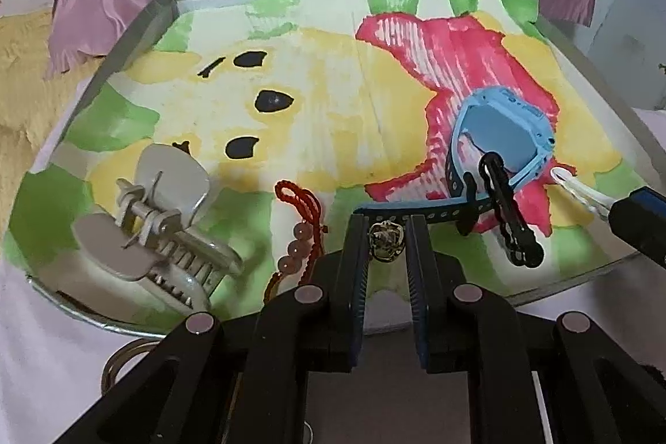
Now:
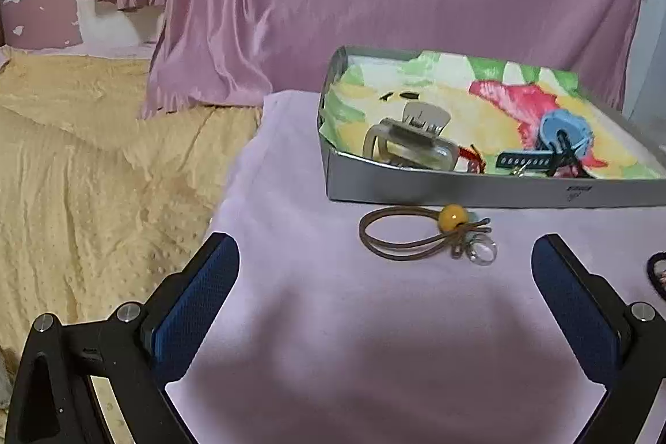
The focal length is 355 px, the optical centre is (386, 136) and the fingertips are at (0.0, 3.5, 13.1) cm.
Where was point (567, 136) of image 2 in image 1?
[502, 163]
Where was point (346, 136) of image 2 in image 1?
[100, 186]
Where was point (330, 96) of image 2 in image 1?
[105, 96]
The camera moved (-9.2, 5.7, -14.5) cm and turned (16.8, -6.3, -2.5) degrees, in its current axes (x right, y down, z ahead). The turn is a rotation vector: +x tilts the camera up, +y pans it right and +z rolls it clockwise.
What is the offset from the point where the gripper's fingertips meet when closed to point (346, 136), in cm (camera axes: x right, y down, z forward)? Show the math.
In image 1: (100, 186)
Lens distortion: too large to triangulate
Depth by eye ≈ 27.7 cm
Right of the camera = (x − centre x) × depth ÷ focal length = (346 − 386) × 27.7 ÷ 355 = -3.1 cm
Down from the camera = (y − centre y) × depth ÷ focal length = (136 − 136) × 27.7 ÷ 355 = 0.0 cm
Offset = (right, down, depth) − fingertips = (-3.1, 0.0, 27.7) − (0.0, 3.5, 13.1) = (-3.1, -3.5, 14.6) cm
Would the fingertips close on that exact spot? no
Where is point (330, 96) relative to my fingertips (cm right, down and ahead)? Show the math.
In image 1: (105, 96)
Lens distortion: too large to triangulate
Depth by eye ≈ 30.5 cm
Right of the camera = (x − centre x) × depth ÷ focal length = (330 − 386) × 30.5 ÷ 355 = -4.8 cm
Down from the camera = (y − centre y) × depth ÷ focal length = (96 − 136) × 30.5 ÷ 355 = -3.4 cm
Offset = (right, down, depth) − fingertips = (-4.8, -3.4, 30.5) − (0.0, 3.5, 13.1) = (-4.8, -6.9, 17.4) cm
Would the fingertips close on that exact spot? no
